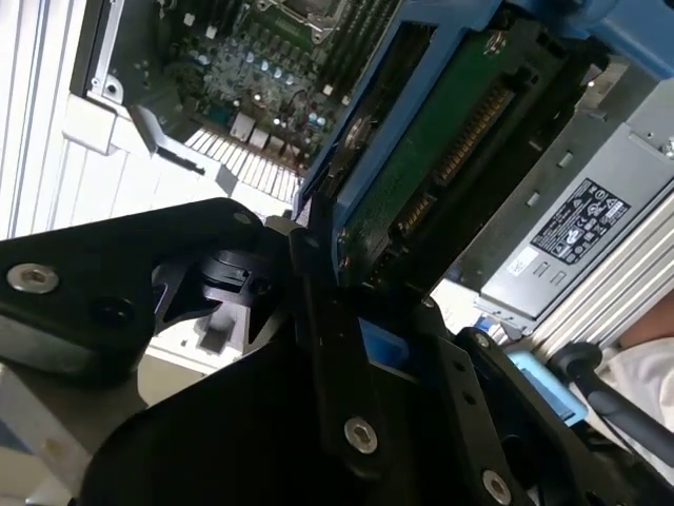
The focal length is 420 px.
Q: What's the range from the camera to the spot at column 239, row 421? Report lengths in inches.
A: It's 2.6 in away.
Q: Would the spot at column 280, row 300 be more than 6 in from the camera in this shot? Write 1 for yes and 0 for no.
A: 0
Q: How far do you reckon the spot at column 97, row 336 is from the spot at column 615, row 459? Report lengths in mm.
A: Roughly 1269 mm in a straight line.
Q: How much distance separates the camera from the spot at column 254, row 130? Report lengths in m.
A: The camera is 0.403 m from the spot at column 254, row 130.
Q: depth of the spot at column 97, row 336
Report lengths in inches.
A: Estimated at 2.4 in.
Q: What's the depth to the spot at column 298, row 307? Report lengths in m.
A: Somewhere near 0.089 m.
